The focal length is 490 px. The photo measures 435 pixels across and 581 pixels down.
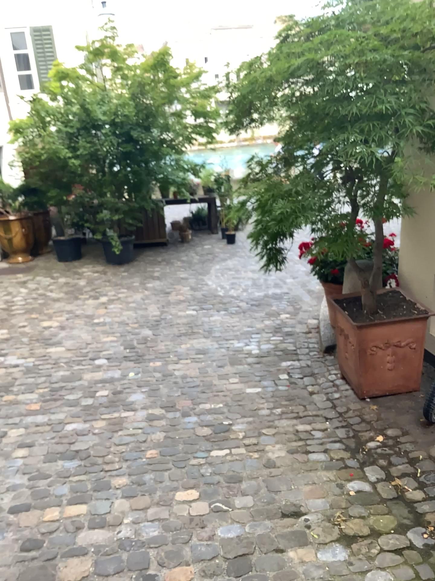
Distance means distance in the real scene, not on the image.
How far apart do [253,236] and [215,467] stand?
1.24 meters

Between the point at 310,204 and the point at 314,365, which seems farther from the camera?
the point at 314,365

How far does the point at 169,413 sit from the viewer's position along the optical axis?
3.13 metres

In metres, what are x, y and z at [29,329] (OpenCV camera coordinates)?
(-1.84, 0.44, 4.78)

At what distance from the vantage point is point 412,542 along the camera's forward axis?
1992mm

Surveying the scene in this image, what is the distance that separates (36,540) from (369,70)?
8.26ft

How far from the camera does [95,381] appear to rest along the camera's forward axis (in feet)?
11.9

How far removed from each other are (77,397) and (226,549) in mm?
1742

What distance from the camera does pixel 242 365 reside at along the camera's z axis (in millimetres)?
3814

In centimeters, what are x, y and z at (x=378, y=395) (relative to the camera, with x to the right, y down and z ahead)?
(105, 72, 314)

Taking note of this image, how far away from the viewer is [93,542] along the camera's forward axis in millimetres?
2068

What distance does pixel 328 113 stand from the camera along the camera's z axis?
2.35m

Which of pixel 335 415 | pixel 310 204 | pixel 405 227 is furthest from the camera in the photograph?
pixel 405 227

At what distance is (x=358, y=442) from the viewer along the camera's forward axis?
270 cm

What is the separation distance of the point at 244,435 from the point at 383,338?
103cm

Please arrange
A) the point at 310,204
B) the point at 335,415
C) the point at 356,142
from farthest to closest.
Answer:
1. the point at 335,415
2. the point at 310,204
3. the point at 356,142

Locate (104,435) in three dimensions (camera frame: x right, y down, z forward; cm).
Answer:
(-67, 90, 289)

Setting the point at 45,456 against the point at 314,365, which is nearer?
the point at 45,456

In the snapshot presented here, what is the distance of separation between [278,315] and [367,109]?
2958 mm

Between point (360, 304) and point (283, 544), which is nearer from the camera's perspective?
point (283, 544)

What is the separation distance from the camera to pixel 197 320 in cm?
489

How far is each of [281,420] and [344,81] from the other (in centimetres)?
193

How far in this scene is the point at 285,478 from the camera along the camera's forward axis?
95.6 inches
